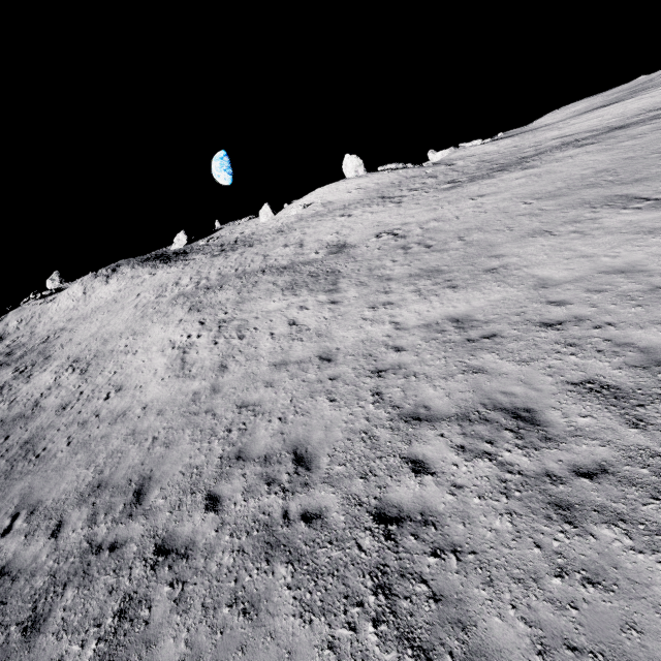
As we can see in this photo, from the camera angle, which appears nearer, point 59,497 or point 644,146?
point 59,497

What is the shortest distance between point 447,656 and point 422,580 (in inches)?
28.9

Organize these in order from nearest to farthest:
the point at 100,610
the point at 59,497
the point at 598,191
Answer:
the point at 100,610, the point at 59,497, the point at 598,191

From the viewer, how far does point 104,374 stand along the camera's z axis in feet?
56.3

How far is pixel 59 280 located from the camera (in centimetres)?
4922

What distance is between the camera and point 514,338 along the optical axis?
7.70 m

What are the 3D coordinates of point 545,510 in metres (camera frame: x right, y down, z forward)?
(2.75, 2.30, 4.21)

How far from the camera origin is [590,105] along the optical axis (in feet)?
131

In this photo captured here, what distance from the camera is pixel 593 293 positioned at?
26.5ft

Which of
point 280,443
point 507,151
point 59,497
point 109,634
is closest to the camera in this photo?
point 109,634

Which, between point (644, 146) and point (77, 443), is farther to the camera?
point (644, 146)

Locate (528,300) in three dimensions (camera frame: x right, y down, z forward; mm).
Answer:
(5363, -826, 8961)

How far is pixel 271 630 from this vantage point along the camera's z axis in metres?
4.09

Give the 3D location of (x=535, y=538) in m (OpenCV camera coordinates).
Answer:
(2.46, 2.50, 3.97)

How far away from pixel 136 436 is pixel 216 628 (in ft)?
24.6

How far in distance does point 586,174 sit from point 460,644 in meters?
19.6

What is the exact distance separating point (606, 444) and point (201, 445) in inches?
328

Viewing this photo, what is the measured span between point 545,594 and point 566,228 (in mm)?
12070

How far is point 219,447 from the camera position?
322 inches

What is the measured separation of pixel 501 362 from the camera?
7141 mm

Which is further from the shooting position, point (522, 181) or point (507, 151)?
point (507, 151)

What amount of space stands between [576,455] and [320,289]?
12.7m

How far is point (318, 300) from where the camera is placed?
49.5ft
